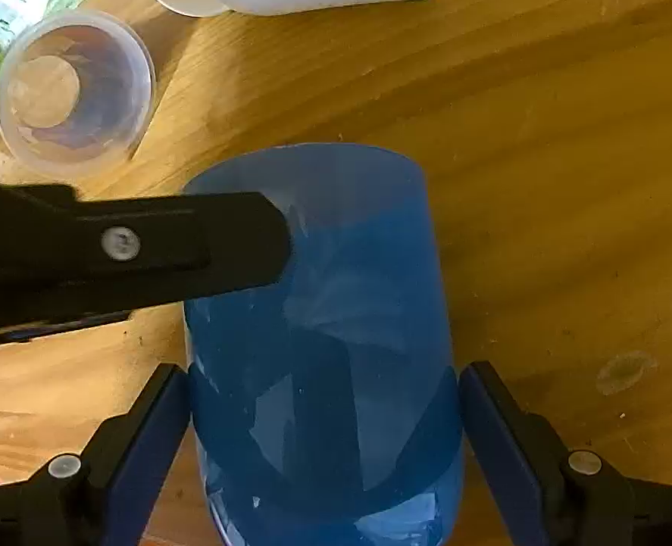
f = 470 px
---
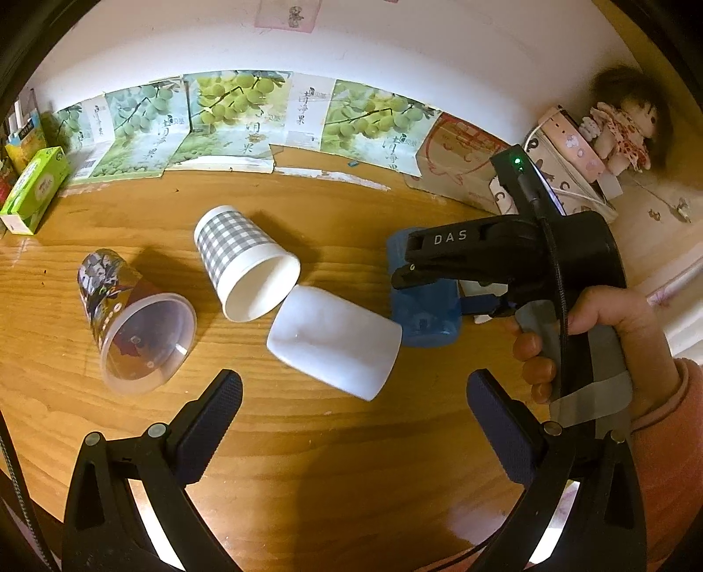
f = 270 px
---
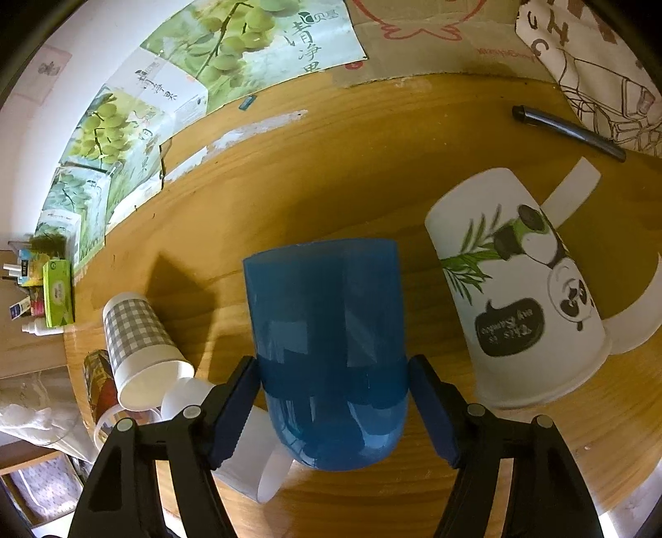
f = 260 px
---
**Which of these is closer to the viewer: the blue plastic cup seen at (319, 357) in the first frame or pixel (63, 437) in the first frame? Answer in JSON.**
{"value": "blue plastic cup seen at (319, 357) in the first frame"}

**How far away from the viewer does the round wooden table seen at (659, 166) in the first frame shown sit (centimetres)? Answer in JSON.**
{"value_cm": 11.4}

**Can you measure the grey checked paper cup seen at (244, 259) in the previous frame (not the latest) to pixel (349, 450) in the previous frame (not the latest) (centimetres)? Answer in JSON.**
{"value_cm": 17.1}

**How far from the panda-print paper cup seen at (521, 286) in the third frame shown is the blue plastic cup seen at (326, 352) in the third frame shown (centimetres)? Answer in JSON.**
{"value_cm": 7.2}

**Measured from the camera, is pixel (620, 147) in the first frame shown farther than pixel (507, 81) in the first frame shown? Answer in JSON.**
{"value": false}

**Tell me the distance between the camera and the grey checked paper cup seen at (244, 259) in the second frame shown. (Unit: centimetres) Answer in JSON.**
{"value_cm": 17.3}

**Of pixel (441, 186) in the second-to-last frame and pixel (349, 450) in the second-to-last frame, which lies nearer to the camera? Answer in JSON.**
{"value": "pixel (349, 450) in the second-to-last frame"}

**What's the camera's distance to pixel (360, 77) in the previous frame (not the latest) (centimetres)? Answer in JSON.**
{"value_cm": 26.6}

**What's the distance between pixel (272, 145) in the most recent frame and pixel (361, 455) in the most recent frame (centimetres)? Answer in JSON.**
{"value_cm": 19.3}

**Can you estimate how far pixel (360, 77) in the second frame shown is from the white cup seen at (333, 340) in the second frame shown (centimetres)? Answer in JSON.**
{"value_cm": 32.2}

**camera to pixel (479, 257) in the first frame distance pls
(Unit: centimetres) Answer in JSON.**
{"value_cm": 13.8}

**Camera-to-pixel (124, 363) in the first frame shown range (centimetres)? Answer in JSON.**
{"value_cm": 20.7}

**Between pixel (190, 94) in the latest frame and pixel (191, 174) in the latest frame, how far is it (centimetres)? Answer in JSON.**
{"value_cm": 10.3}

